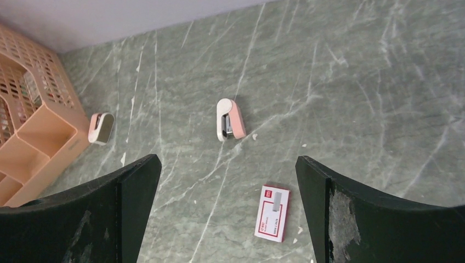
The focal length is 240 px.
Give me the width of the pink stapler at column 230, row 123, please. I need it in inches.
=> My estimate is 1.6 in.
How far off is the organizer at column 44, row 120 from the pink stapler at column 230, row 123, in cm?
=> Around 38.0 cm, point to point.
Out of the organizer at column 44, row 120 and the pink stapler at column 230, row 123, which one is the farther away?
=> That's the organizer.
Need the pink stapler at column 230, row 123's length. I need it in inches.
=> 2.3 in or so.
